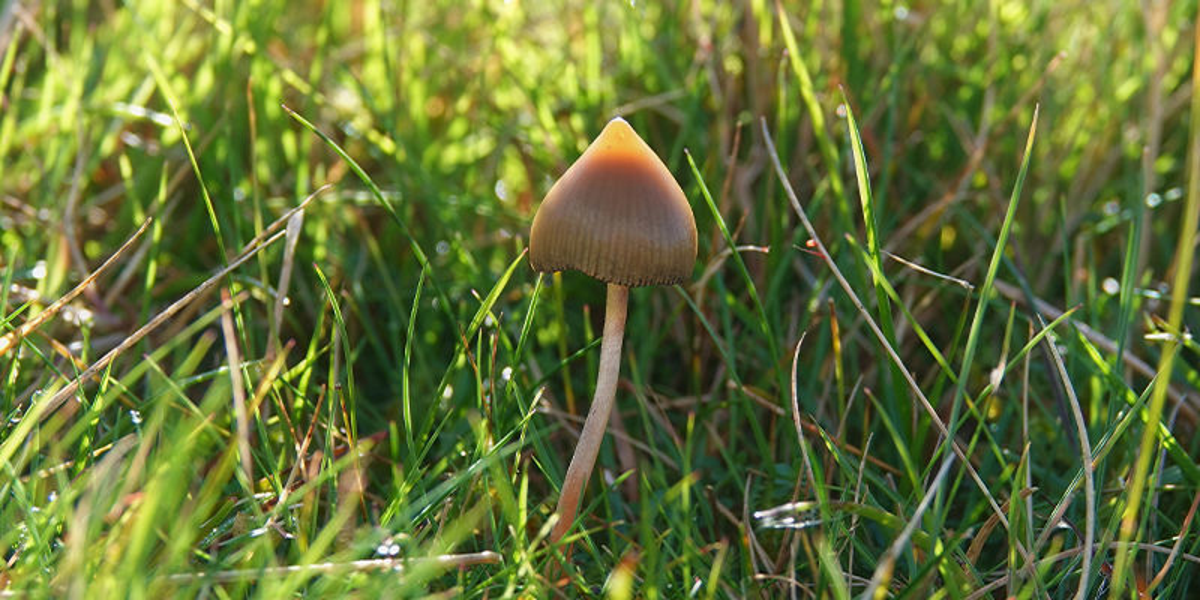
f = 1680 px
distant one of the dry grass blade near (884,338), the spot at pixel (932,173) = The spot at pixel (932,173).
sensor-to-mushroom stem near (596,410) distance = 14.9 cm.
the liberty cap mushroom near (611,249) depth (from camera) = 14.3 cm.
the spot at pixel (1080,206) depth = 20.7 cm.
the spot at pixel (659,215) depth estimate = 14.3 cm.
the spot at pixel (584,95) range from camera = 20.4 cm.
